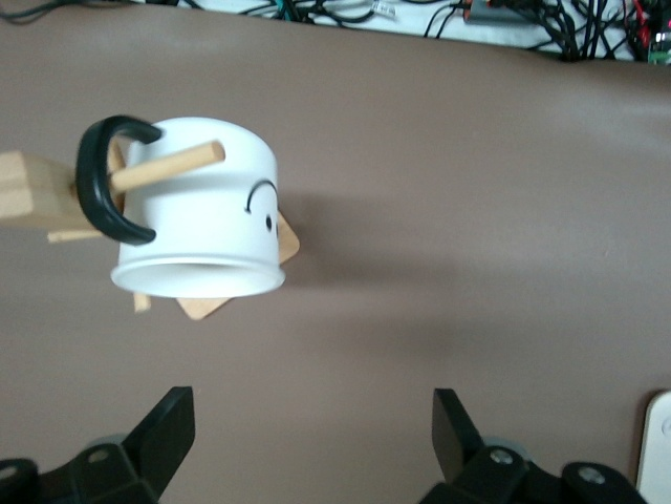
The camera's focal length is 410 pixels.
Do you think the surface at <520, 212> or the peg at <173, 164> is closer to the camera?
The peg at <173, 164>.
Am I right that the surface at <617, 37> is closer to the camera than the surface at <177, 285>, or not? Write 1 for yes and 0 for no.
0
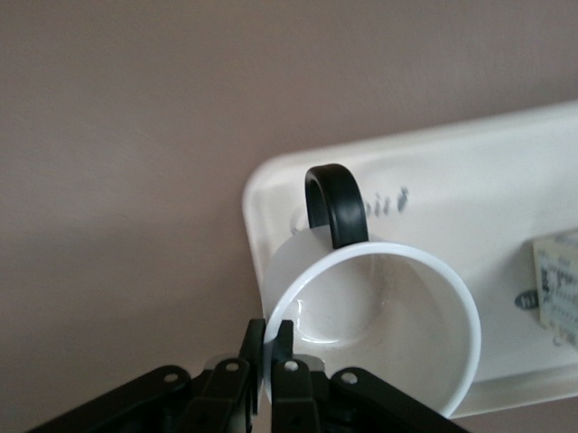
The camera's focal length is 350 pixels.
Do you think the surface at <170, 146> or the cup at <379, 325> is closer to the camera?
The cup at <379, 325>.
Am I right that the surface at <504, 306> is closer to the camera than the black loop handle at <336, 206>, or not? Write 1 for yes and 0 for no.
0
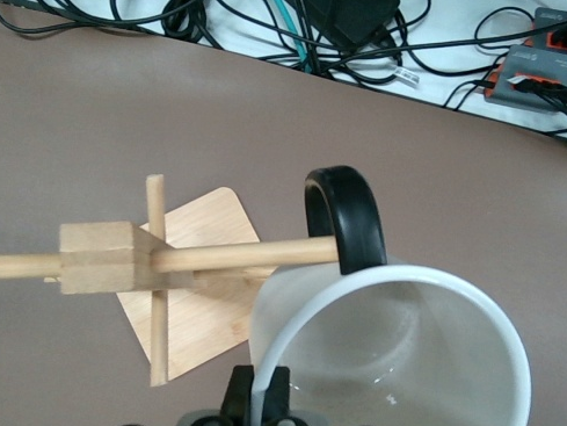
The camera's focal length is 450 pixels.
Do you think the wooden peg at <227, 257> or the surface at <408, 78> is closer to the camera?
The wooden peg at <227, 257>.
